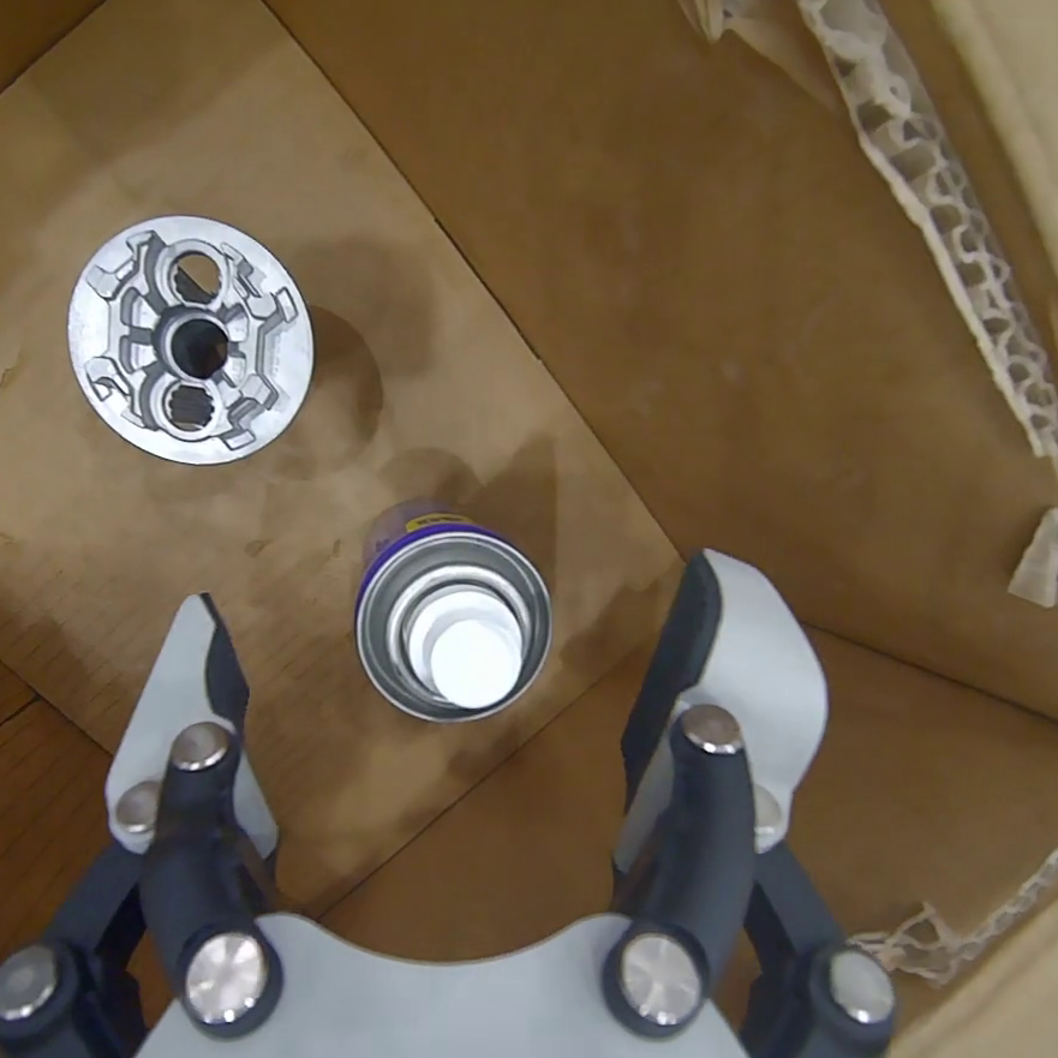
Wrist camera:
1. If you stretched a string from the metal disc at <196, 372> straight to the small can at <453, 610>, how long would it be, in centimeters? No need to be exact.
9cm
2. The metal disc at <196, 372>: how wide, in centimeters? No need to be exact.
6cm
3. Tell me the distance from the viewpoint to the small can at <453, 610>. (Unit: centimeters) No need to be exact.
12cm
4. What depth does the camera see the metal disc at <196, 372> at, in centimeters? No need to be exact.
15cm
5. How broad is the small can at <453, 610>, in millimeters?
45mm
